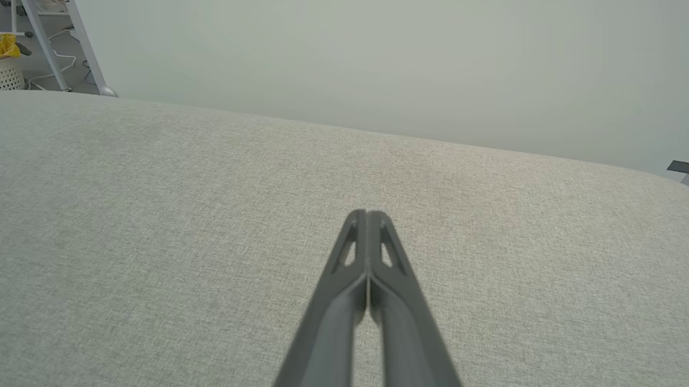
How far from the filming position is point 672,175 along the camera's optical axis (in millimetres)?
582

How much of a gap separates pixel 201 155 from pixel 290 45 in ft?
1.089

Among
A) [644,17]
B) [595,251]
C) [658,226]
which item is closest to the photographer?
[595,251]

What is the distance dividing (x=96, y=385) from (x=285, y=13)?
566 millimetres

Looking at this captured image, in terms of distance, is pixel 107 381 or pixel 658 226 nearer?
pixel 107 381

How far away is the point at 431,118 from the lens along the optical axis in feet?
2.077

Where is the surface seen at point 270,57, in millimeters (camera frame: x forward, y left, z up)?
(646, 134, 249)

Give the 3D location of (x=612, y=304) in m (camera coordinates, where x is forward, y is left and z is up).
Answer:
(0.254, -0.199, -0.083)

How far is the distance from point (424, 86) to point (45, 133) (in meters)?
0.532

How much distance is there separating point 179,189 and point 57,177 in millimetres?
124

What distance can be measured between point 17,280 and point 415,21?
0.558 metres

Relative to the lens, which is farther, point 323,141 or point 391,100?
point 391,100

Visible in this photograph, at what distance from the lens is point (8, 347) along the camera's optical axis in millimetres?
218

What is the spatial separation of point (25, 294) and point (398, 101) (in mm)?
553

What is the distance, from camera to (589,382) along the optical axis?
0.688 feet

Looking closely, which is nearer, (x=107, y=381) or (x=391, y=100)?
(x=107, y=381)

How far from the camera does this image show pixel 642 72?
0.500 m

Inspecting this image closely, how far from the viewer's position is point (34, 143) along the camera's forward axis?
1.272 feet

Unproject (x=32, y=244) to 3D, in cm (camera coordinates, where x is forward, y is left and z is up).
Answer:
(27.7, 24.4, -4.0)

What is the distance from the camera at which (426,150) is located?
42.8 centimetres

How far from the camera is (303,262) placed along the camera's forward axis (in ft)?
0.890

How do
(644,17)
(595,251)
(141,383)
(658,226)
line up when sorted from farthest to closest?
(644,17)
(658,226)
(595,251)
(141,383)

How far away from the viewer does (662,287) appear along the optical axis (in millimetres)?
269
